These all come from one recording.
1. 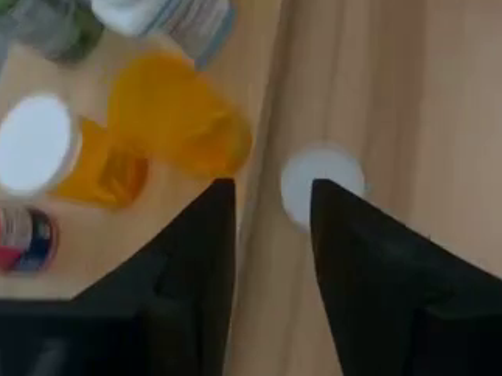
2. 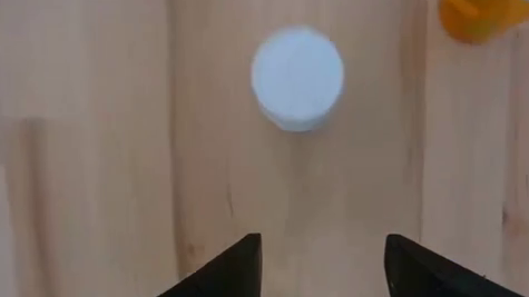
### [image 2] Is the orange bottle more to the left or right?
Right

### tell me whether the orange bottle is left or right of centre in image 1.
Left

